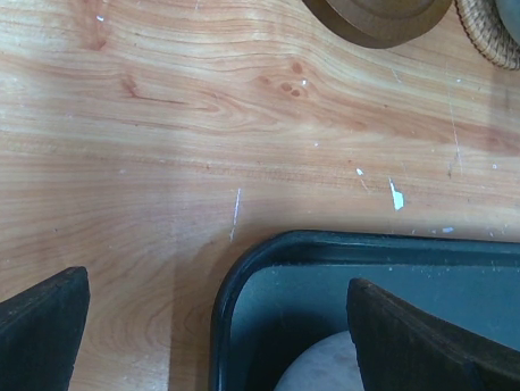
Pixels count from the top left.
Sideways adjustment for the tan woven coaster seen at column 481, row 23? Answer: Close to 143 mm right.
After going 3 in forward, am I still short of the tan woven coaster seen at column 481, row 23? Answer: yes
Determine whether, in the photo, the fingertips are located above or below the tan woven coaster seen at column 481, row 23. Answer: The fingertips appear below the tan woven coaster seen at column 481, row 23 in the photo.
